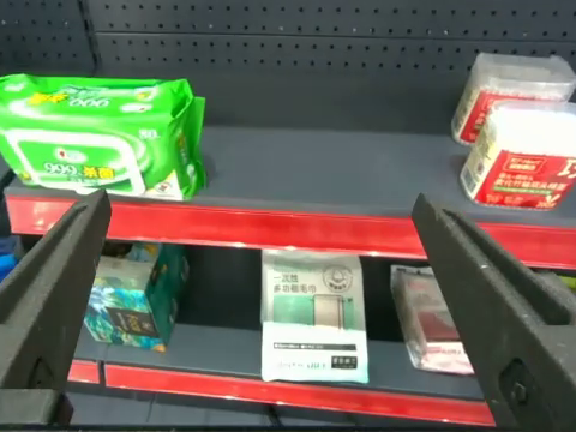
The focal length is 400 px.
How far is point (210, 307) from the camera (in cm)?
75.2
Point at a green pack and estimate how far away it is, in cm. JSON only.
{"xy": [85, 136], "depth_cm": 32.4}
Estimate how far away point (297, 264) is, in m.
0.690
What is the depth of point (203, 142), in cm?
45.8
